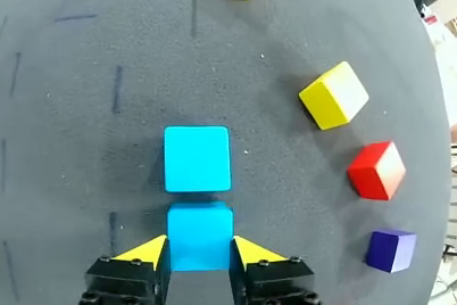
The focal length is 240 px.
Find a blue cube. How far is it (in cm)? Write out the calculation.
Location: (200, 235)
Edges: (168, 237), (232, 237)
Size in the image = 232 - 168 = 64 px
True size: about 2.9 cm
Depth = focal length * true size / size in the image = 240 * 2.9 / 64 = 10.9 cm
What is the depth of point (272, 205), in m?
0.142
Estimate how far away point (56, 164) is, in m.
0.128
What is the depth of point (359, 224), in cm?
14.8
